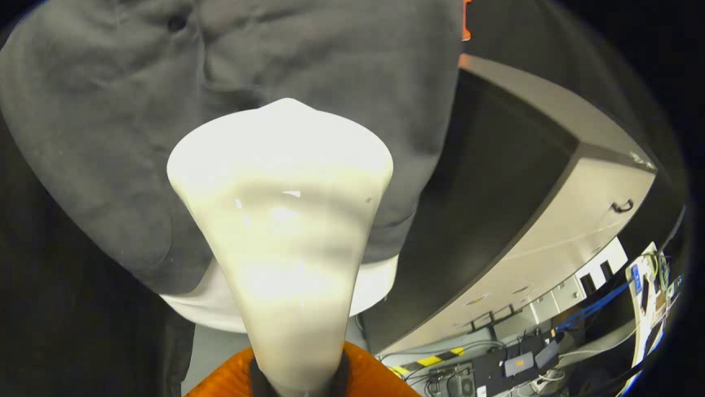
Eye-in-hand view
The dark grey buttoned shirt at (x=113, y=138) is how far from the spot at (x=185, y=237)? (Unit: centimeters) 15.5 cm.
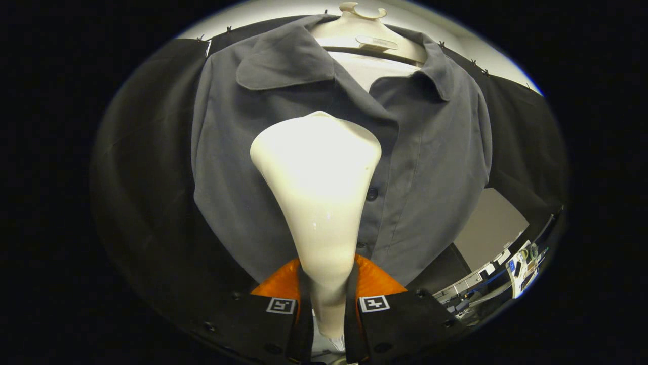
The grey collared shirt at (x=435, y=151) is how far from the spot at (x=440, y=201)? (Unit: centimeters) 9.9 cm.
